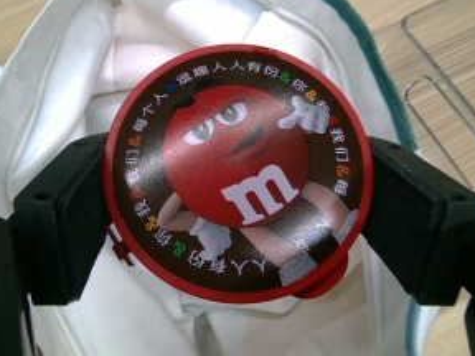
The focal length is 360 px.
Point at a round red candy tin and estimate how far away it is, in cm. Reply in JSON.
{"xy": [239, 162], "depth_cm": 8.5}
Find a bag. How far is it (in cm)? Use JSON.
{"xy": [141, 12], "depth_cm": 29.0}
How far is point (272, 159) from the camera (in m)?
0.09
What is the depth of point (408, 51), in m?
0.23
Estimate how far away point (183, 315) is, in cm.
19.7
